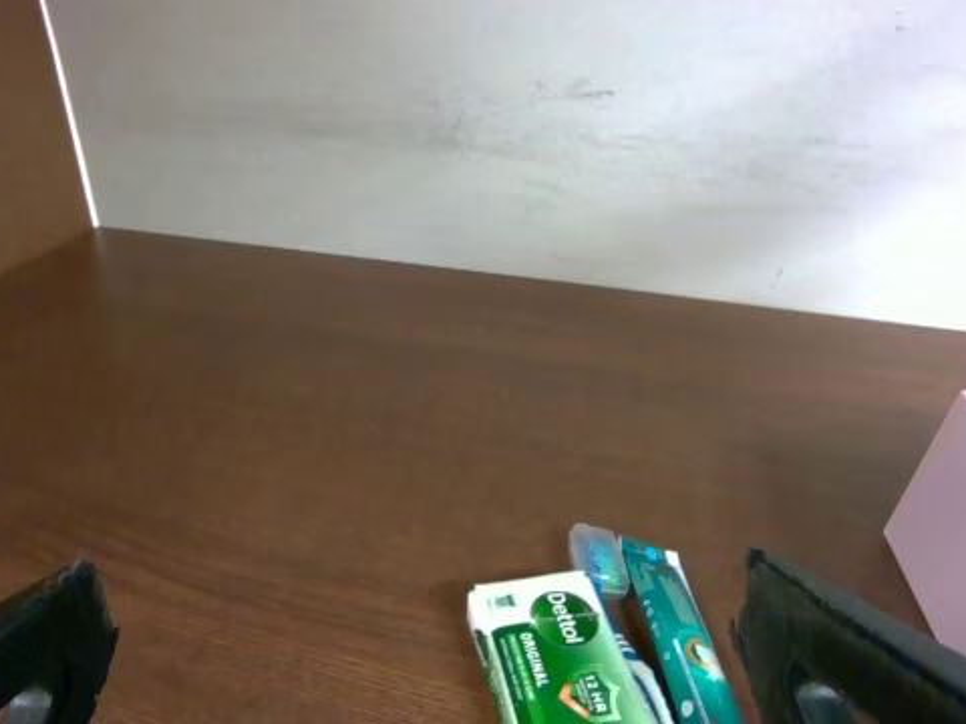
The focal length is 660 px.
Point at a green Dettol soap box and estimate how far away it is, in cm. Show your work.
Position in the image: (560, 680)
Opposite edges: (490, 680), (612, 638)
Size in pixels = sqrt((612 - 490)^2 + (680 - 638)^2) = 129 px
Real size: about 5.1 cm
Distance from the camera = focal length * real size / size in pixels = 660 * 5.1 / 129 = 26.1 cm
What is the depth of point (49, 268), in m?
0.653
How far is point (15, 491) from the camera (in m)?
0.370
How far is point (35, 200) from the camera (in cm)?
66.1
